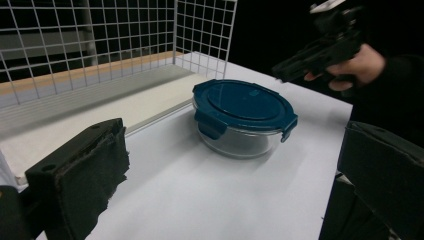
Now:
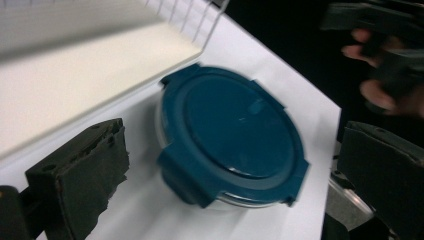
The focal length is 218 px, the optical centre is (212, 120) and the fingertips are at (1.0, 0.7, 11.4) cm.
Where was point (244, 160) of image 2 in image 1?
[247, 112]
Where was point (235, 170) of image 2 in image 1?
[240, 116]
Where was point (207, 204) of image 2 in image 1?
[223, 131]
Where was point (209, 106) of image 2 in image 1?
[222, 94]
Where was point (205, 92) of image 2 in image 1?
[219, 89]
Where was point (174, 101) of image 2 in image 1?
[201, 94]
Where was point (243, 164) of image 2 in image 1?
[246, 114]
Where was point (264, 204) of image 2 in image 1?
[264, 132]
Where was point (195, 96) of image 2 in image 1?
[213, 91]
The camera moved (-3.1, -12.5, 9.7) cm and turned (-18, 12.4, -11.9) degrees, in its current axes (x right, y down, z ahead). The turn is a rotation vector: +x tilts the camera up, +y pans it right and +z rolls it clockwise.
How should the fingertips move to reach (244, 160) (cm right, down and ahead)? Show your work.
Match in image 1: (247, 112)
Lens distortion: small
With the camera's turn undone = (247, 112) rotated by (18, -12.4, 11.9) degrees = (208, 44)
Parallax in y = 44 - 160 = -116 px
Pixels from centre = 44 - 120 = -76 px
Depth = (focal length * move down - pixels from centre * move ahead) / parallax = (218 * (-12.5) - (-76) * 9.7) / (-116) = (-2725 - (-737.2)) / (-116) = -1987.8 / (-116) = 17.1 cm
Right of the camera = (x - centre x) * depth / focal length = (244 - 212) * 17.1 / 218 = 2.5 cm
Down from the camera = (y - centre y) * depth / focal length = (160 - 120) * 17.1 / 218 = 3.1 cm
From the fingertips = (right, down, depth) - fingertips = (2.5, 3.1, 17.1) - (1.0, 0.7, 11.4) = (1.5, 2.4, 5.7) cm
Between the fingers? no
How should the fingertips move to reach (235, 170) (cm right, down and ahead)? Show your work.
Match in image 1: (240, 116)
Lens distortion: small
With the camera's turn undone = (240, 116) rotated by (18, -12.4, 11.9) degrees = (200, 46)
Parallax in y = 46 - 170 = -124 px
Pixels from centre = 46 - 120 = -74 px
Depth = (focal length * move down - pixels from centre * move ahead) / parallax = (218 * (-12.5) - (-74) * 9.7) / (-124) = (-2725 - (-717.8)) / (-124) = -2007.2 / (-124) = 16.2 cm
Right of the camera = (x - centre x) * depth / focal length = (235 - 212) * 16.2 / 218 = 1.7 cm
Down from the camera = (y - centre y) * depth / focal length = (170 - 120) * 16.2 / 218 = 3.7 cm
From the fingertips = (right, down, depth) - fingertips = (1.7, 3.7, 16.2) - (1.0, 0.7, 11.4) = (0.7, 3.0, 4.8) cm
Between the fingers? no
